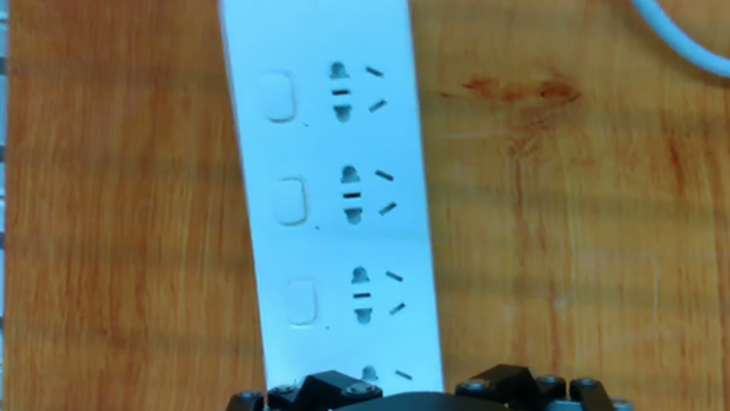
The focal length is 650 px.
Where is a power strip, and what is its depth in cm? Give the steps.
Location: (317, 20)
Edges: (246, 190), (424, 173)
Size in pixels = √((424 - 246)² + (190 - 173)²) = 179 px
Physical size ≈ 7.4 cm
Distance = focal length × physical size / size in pixels = 650 × 7.4 / 179 = 26.9 cm
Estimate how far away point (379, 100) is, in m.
0.27
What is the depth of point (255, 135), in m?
0.27
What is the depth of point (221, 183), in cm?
29.9
